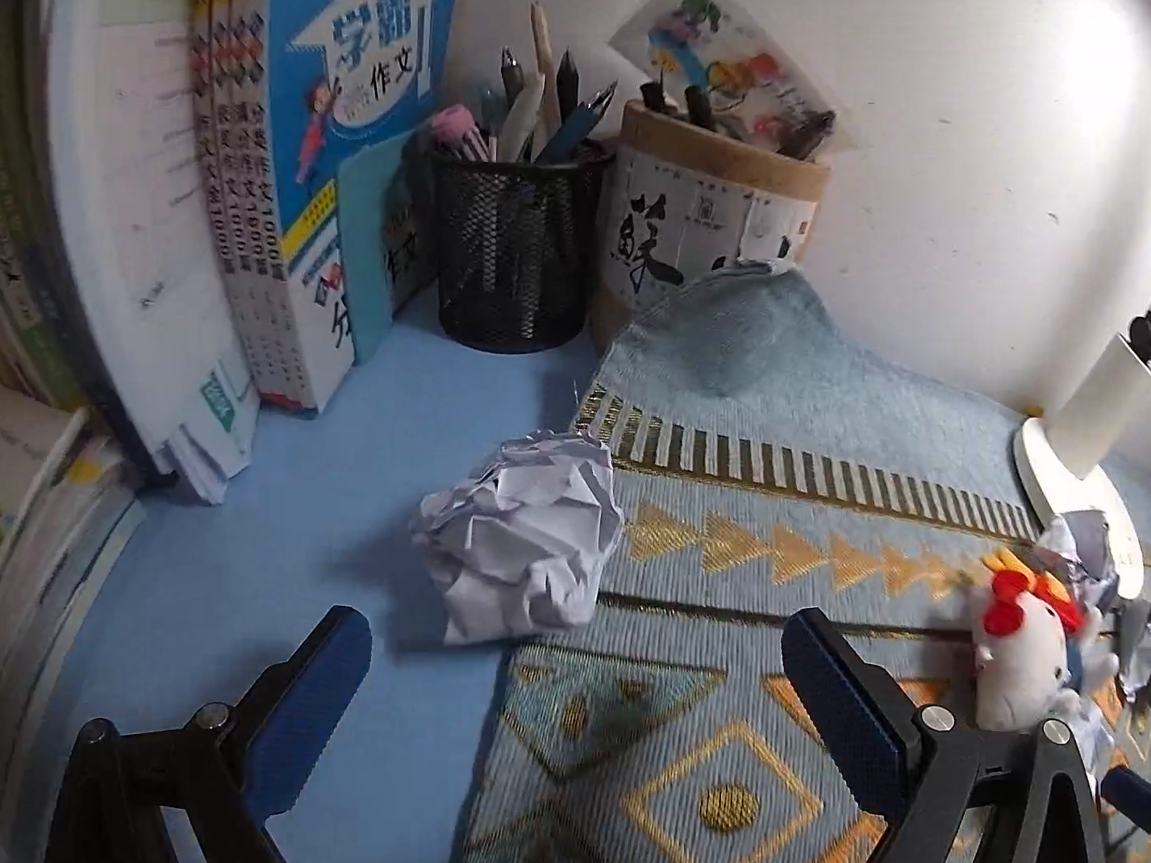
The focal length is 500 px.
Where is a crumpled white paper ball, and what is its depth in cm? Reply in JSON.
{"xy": [522, 539], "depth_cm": 11.8}
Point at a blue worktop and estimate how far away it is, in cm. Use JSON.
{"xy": [272, 544], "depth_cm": 15.1}
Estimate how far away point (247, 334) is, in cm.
15.9
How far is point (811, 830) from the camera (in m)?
0.10
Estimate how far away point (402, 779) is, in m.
0.11
